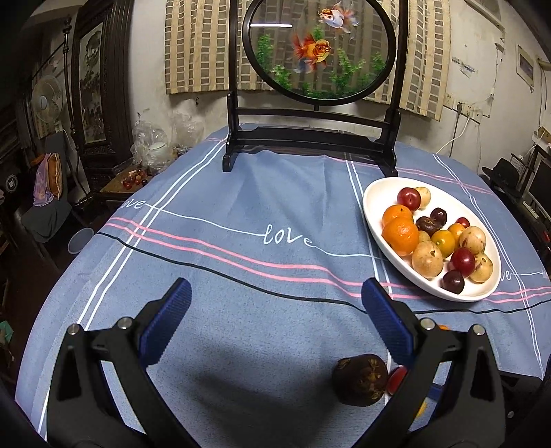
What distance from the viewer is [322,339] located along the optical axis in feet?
0.523

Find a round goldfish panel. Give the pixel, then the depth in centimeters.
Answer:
(317, 52), 30.6 centimeters

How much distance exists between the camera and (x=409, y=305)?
0.580ft

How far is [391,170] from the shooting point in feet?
1.265

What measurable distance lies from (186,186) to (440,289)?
378 mm

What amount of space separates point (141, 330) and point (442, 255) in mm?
300

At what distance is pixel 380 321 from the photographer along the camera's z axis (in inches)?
3.28

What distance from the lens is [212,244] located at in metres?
0.237

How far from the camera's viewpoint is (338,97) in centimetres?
36.2

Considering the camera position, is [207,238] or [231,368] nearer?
[231,368]

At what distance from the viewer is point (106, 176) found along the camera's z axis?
41.32 inches

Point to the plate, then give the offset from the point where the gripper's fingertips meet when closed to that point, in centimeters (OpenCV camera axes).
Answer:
[375, 238], offset (11.4, -1.2, 9.1)

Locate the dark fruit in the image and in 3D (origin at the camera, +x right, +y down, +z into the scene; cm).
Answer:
[360, 381], at (6.2, 11.9, 11.2)

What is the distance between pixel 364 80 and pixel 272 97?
730 mm

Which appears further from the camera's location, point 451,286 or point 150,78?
point 150,78

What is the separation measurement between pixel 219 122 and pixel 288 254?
108.0 centimetres

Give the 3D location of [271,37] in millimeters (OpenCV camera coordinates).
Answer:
(-9, -343, 291)

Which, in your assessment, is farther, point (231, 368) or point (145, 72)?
point (145, 72)

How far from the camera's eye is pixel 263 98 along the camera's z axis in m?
0.959

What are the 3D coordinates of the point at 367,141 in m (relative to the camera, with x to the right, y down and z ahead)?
(0.199, -0.168, 0.410)
